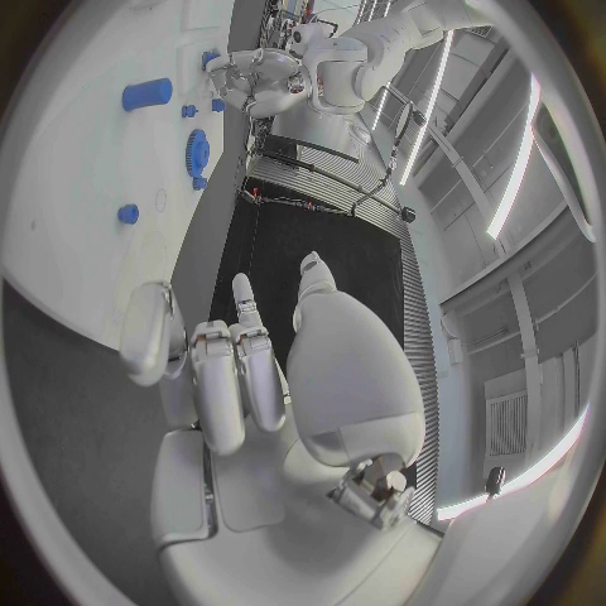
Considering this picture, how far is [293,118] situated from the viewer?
2.002ft

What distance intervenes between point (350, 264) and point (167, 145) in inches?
44.21

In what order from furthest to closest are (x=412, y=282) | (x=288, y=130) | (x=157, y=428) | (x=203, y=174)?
(x=412, y=282) > (x=288, y=130) > (x=203, y=174) > (x=157, y=428)

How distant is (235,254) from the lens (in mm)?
893

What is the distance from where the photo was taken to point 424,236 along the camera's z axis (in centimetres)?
198.4

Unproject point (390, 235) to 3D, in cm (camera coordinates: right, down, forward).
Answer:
(85.0, -49.4, 136.2)

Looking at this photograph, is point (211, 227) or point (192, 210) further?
point (211, 227)

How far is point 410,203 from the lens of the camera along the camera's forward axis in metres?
2.111

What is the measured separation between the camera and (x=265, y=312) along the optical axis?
2.860ft

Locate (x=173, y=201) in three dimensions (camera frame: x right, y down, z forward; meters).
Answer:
(-0.173, -0.114, 0.185)

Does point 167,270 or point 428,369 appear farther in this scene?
point 428,369

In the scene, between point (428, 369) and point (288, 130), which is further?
point (428, 369)

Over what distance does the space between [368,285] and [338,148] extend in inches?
30.51

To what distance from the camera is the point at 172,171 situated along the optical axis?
0.161m

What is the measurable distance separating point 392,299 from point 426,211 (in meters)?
2.136

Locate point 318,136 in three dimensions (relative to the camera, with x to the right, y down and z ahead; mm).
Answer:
(90, -556, 578)

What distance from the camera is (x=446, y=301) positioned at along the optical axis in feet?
5.442

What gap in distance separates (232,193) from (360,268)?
0.915 metres

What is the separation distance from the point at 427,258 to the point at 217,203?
2.458m

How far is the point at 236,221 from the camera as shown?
93.4 cm

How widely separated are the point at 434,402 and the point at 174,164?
7.157 feet

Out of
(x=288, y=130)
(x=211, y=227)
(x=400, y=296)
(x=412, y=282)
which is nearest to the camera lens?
(x=211, y=227)

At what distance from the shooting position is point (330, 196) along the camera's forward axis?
1.208 metres
